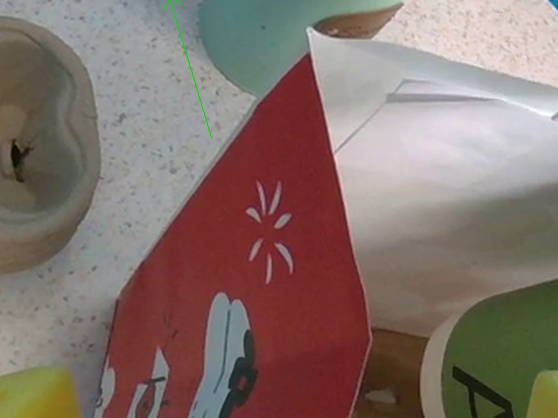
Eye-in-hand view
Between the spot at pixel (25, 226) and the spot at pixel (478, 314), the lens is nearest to the spot at pixel (478, 314).
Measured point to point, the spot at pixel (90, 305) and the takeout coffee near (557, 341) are 10in apart.
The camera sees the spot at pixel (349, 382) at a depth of 4in.
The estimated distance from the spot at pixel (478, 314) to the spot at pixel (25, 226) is 7in.
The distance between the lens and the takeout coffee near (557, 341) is 7in.
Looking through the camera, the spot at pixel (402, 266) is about 10in away.
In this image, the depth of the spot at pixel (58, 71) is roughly 11in.
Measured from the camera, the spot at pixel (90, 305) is 13in away.
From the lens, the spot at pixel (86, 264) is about 14in away.
